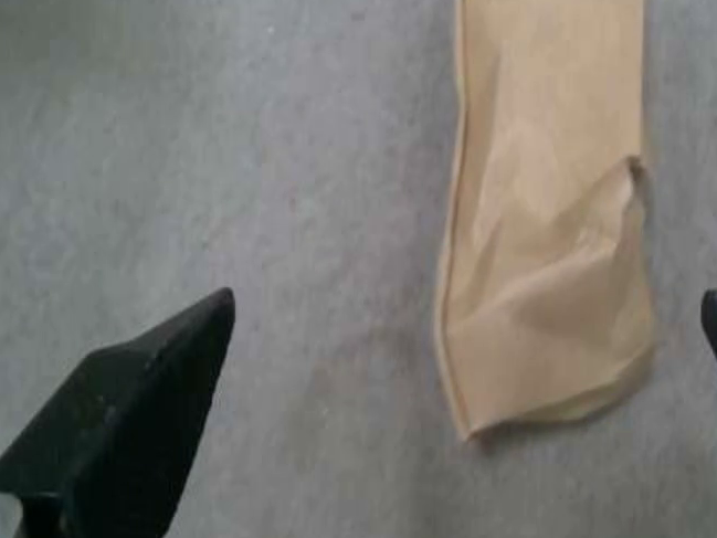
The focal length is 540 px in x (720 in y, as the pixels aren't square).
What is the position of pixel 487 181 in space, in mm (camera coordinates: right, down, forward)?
(47, -24, 191)

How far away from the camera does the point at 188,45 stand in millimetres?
275

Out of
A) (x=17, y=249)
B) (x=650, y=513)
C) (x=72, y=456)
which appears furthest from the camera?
(x=17, y=249)

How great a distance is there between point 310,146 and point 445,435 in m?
0.114

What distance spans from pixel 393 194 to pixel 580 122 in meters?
0.082

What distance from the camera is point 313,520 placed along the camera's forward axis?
0.639ft

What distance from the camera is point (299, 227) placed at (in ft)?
0.771

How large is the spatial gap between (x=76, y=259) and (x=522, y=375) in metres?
0.188

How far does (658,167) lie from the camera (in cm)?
22.2

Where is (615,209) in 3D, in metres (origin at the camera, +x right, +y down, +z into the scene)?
(0.083, -0.015, 0.166)

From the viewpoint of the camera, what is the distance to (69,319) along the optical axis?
0.769 ft

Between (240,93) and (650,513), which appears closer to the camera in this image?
(650,513)

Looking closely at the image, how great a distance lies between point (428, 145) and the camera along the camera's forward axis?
0.789ft

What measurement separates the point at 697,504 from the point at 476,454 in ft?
0.265

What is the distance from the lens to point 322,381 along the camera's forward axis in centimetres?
21.1

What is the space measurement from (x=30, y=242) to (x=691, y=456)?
0.908 feet

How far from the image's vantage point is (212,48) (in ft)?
0.896

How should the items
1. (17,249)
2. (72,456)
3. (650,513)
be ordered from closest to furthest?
(72,456), (650,513), (17,249)

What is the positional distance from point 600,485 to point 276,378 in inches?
4.94

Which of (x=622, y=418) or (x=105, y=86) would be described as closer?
(x=622, y=418)

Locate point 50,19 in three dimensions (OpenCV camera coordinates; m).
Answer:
(-0.153, -0.093, 0.291)

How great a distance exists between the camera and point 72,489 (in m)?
0.075

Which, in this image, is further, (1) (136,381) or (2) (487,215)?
(2) (487,215)
